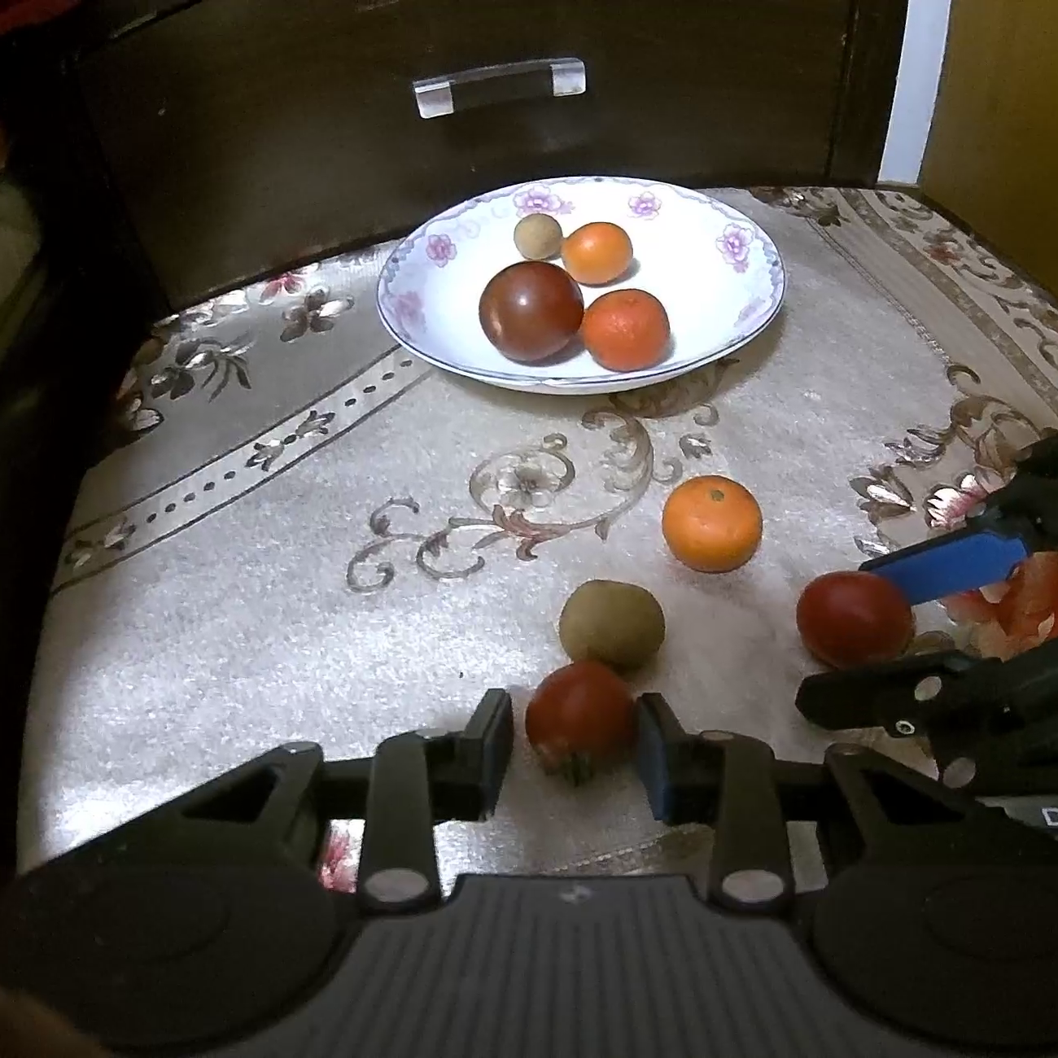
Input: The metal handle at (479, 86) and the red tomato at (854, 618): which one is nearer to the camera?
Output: red tomato
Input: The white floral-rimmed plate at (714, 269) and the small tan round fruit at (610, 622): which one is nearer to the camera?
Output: small tan round fruit
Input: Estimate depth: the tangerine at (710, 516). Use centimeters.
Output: 17.8
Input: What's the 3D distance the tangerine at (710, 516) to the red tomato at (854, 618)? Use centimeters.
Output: 5.2
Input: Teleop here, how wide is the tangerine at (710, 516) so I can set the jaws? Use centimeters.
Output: 3.1
